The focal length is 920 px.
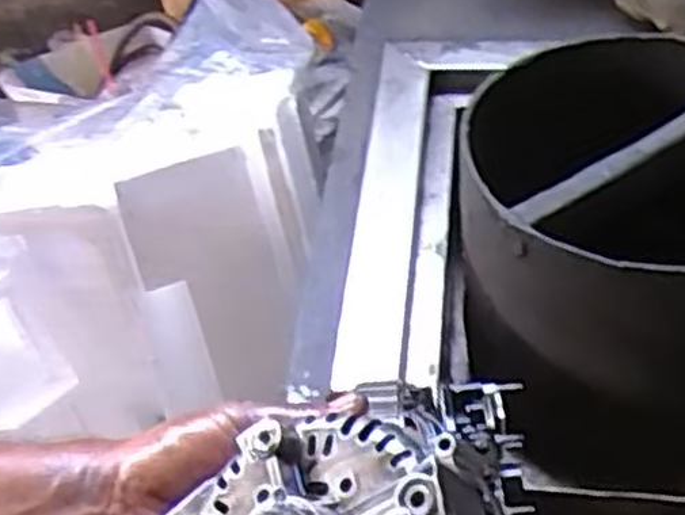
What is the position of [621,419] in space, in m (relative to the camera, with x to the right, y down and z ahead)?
(0.241, 0.140, 0.787)

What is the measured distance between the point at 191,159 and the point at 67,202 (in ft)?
0.51

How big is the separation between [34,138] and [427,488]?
0.95 meters

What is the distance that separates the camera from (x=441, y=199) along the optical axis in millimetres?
859

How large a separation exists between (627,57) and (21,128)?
31.54 inches

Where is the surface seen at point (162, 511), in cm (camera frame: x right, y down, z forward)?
(-8.3, 11.8, 43.7)

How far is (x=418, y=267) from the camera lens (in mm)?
799

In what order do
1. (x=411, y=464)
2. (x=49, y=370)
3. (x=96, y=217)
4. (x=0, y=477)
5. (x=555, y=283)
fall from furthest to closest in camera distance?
(x=49, y=370), (x=96, y=217), (x=555, y=283), (x=0, y=477), (x=411, y=464)

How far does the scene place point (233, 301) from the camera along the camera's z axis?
1.15 metres

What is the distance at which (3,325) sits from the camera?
1.22 meters

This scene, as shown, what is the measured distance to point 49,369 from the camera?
121.3 centimetres

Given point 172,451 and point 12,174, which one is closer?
point 172,451

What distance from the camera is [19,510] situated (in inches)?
17.35

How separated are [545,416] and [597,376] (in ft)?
0.27

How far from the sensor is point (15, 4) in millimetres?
1739

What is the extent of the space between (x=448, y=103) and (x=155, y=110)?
35.5cm

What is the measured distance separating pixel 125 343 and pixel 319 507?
2.740ft

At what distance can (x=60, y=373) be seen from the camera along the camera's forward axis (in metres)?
1.21

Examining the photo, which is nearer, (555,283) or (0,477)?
(0,477)

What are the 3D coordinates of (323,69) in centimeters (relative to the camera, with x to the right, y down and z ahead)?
(-3.0, -30.2, 147.6)

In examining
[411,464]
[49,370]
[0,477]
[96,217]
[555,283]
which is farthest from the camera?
[49,370]

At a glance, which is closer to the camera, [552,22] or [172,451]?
[172,451]

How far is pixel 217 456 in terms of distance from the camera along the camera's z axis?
44.1 centimetres
